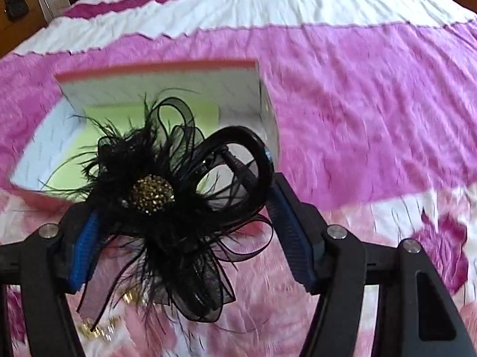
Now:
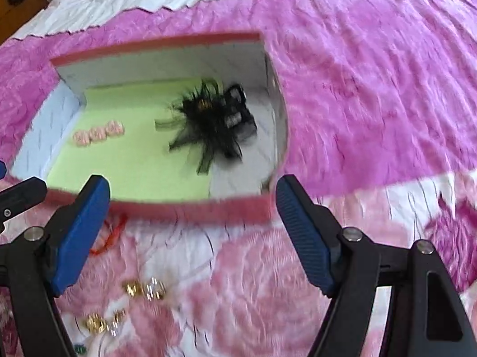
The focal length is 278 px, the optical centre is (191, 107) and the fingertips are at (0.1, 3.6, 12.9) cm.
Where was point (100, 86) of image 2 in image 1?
[100, 105]
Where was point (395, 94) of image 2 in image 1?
[380, 120]
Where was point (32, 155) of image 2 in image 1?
[32, 166]
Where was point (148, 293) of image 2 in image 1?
[144, 300]
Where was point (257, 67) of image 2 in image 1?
[251, 94]
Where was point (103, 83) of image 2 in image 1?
[102, 102]
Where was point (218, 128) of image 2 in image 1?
[213, 149]
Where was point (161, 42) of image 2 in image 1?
[161, 66]
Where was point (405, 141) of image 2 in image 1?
[389, 162]
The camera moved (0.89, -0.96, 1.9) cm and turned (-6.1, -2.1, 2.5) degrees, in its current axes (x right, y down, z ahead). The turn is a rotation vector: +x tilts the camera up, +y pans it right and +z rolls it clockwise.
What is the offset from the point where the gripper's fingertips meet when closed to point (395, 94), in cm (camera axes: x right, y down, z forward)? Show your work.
Same point in image 1: (380, 120)
Lens distortion: too large to triangulate
Depth by eye ≈ 24.4 cm
Right of the camera ≈ 22.4 cm
Down from the camera ≈ -1.4 cm
Offset = (right, down, depth) − fingertips = (22.4, -1.4, 24.4) − (0.1, 3.6, 12.9) = (22.3, -5.0, 11.5) cm
Between the fingers? no
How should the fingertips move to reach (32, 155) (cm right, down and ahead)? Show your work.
Same point in image 1: (32, 166)
Lens distortion: large, but it mostly cancels out here
With the camera's turn undone = (32, 166) rotated by (6.1, 2.1, -2.5) degrees = (50, 141)
Disparity in x = 50 − 32 = 18 px
Pixels from centre = 50 − 191 = -141 px
Depth = (focal length × move right − pixels from centre × move ahead) ÷ disparity = (278 × 0.89 − (-141) × 1.9) ÷ 18 = (247.42 − (-267.9)) ÷ 18 = 515.32 ÷ 18 = 28.6 cm
Right of the camera ≈ -18.8 cm
Down from the camera ≈ 5.6 cm
Offset = (right, down, depth) − fingertips = (-18.8, 5.6, 28.6) − (0.1, 3.6, 12.9) = (-18.9, 2.0, 15.7) cm
Between the fingers? no
